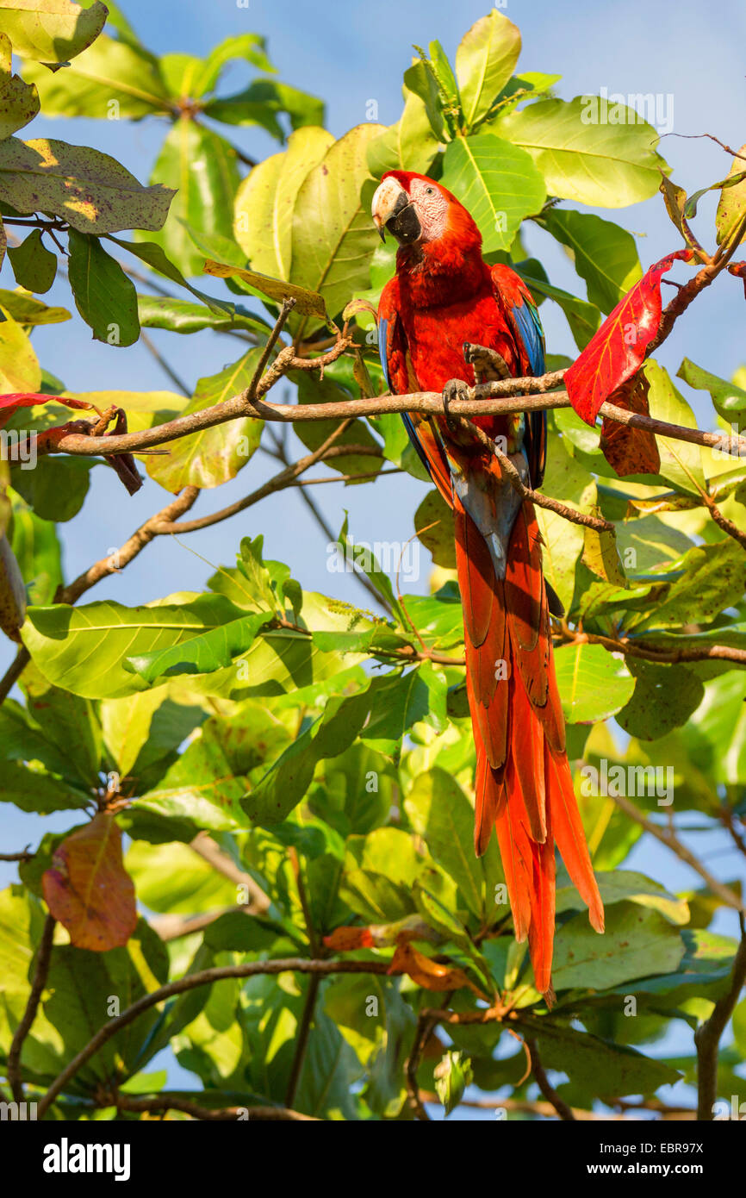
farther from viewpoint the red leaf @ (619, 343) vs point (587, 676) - point (587, 676)
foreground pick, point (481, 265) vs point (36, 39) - point (36, 39)
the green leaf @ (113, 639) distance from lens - 5.6 feet
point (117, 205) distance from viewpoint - 4.9 feet
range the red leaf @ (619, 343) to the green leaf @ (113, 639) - 2.2 feet
